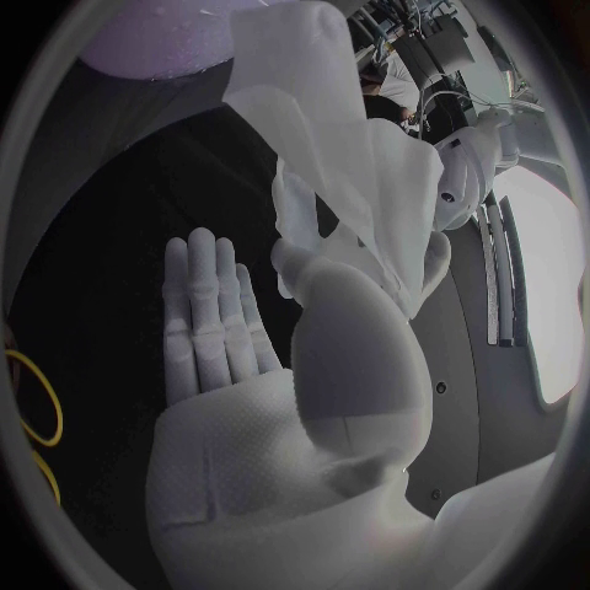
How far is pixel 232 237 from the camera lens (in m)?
0.599

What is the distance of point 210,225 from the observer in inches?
21.16

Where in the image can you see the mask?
(338, 160)

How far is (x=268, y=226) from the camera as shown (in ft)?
2.444

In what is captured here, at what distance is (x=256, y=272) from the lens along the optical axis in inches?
25.55

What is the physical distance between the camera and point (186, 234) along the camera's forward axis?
0.468 m

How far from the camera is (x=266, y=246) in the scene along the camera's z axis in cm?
71.2

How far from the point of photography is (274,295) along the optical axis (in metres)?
0.689
